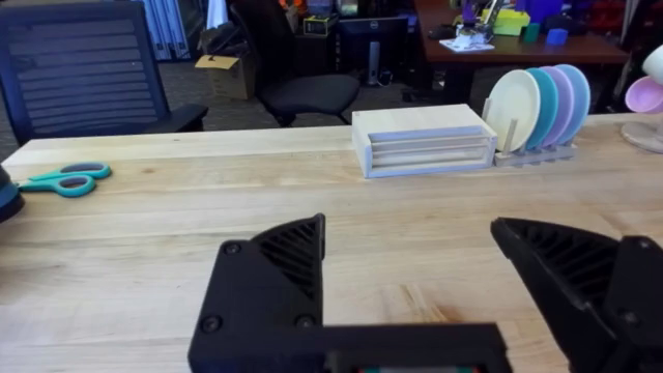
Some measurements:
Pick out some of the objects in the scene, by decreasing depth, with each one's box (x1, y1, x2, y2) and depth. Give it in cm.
1. black computer monitor: [338, 17, 408, 84], 267.1 cm
2. cardboard box: [196, 53, 256, 99], 264.9 cm
3. cardboard box: [304, 15, 338, 36], 241.3 cm
4. black office chair: [230, 0, 359, 126], 182.1 cm
5. brown wooden desk: [413, 0, 629, 104], 122.2 cm
6. black office chair: [0, 2, 207, 145], 109.6 cm
7. pink cup: [626, 77, 663, 114], 60.8 cm
8. colored plate: [486, 69, 541, 151], 53.2 cm
9. white wooden box: [352, 105, 496, 178], 51.6 cm
10. colored plate: [555, 64, 590, 144], 50.4 cm
11. colored plate: [541, 66, 575, 147], 50.0 cm
12. colored plate: [526, 68, 558, 149], 50.0 cm
13. teal scissors: [18, 162, 111, 198], 49.8 cm

